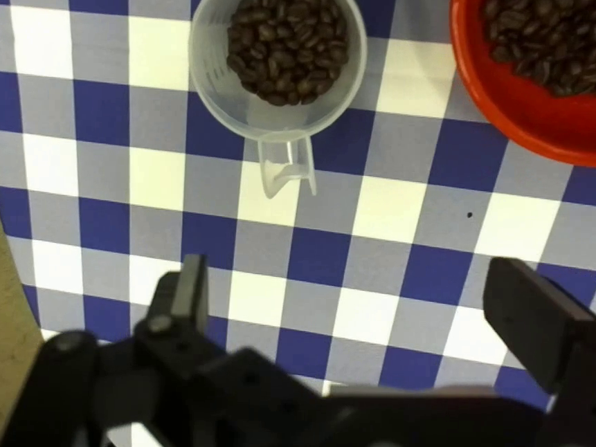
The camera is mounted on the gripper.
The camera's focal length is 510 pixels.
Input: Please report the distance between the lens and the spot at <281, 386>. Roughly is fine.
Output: 4 in
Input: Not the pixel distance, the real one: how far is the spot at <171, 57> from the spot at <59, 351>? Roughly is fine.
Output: 10 in
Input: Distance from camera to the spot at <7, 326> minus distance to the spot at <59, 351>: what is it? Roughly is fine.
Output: 49 in
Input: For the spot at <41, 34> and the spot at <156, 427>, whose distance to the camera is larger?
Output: the spot at <41, 34>
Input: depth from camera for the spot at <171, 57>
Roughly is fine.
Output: 13 in
